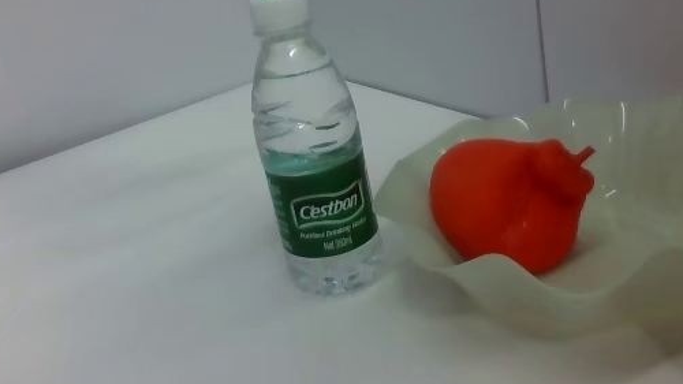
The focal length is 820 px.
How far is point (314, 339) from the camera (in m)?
0.455
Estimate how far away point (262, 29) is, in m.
0.440
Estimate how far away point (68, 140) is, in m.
0.876
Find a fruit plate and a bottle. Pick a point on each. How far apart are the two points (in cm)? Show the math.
Fruit plate: pixel (650, 183), depth ≈ 50.1 cm
Bottle: pixel (308, 130), depth ≈ 44.8 cm
Gap across the image ≈ 20.8 cm
Depth gap = 50.1 - 44.8 = 5.3 cm
Distance = sqrt(gap across the image^2 + depth gap^2) = sqrt(20.8^2 + 5.3^2) = 21.5 cm
